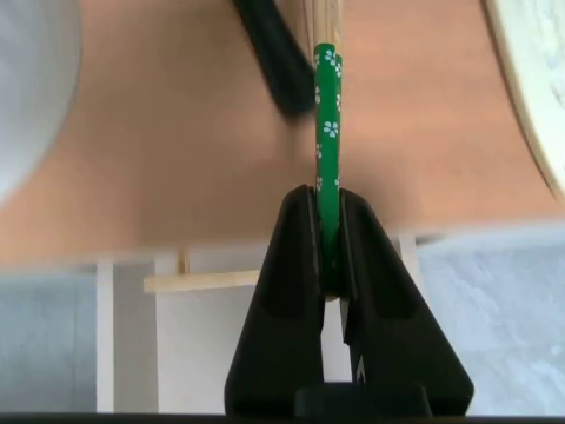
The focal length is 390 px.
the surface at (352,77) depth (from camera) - 20.0 cm
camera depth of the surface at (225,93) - 19.7 cm
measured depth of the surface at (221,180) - 18.9 cm
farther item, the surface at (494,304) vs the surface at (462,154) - The surface at (494,304)
